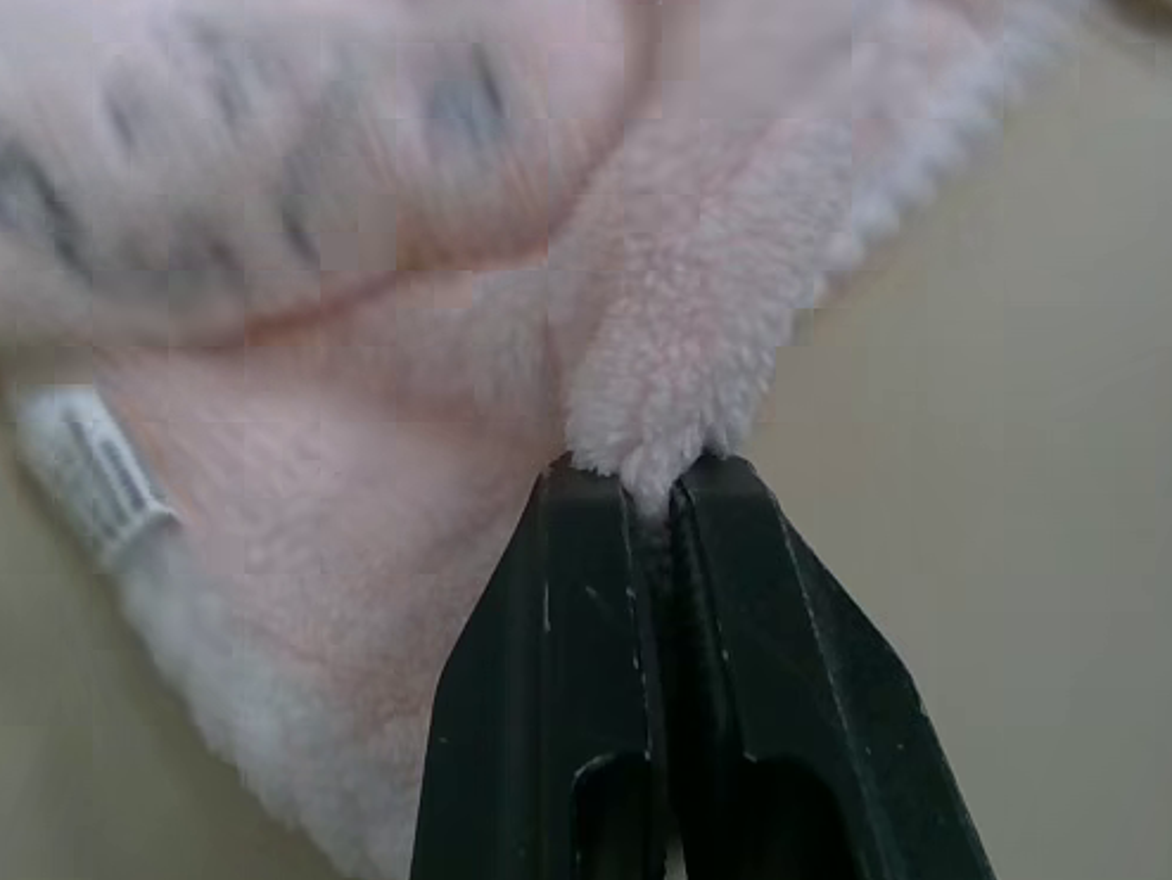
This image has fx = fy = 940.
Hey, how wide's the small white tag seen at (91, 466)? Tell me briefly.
Looks like 0.012 metres.

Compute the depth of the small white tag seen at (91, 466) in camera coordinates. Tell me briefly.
Close to 0.109 metres.

